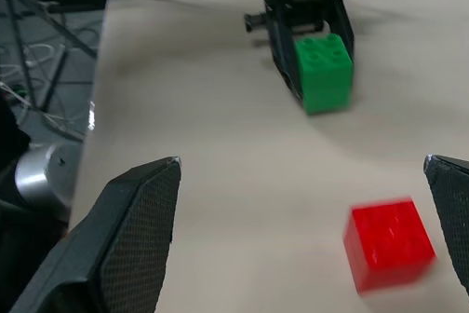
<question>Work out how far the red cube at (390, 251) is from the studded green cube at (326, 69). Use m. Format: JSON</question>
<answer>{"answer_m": 0.12}</answer>
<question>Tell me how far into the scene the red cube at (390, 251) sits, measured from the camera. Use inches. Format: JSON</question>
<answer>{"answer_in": 6}</answer>
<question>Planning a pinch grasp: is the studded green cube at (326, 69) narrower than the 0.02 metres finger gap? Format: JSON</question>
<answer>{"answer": false}</answer>
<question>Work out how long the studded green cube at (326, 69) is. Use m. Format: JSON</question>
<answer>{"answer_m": 0.05}</answer>
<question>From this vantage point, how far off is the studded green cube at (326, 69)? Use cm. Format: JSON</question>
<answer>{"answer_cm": 23}</answer>
